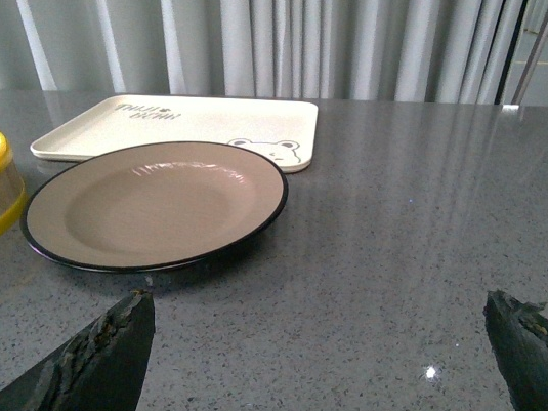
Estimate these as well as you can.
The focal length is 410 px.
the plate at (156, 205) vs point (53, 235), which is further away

The plate at (156, 205).

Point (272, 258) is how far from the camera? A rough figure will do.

About 36 cm.

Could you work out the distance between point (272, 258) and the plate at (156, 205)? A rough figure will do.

About 13 cm.

